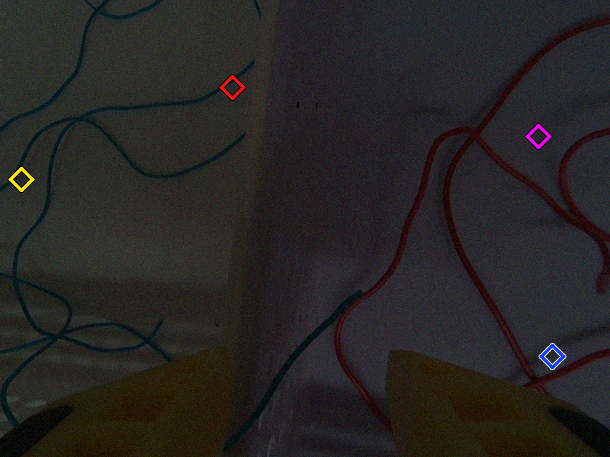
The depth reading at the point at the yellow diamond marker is 220 millimeters.
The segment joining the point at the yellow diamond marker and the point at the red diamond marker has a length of 137 millimeters.
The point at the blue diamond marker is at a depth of 164 millimeters.
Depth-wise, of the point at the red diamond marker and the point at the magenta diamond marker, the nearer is the point at the magenta diamond marker.
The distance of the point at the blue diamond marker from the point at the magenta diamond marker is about 102 millimeters.
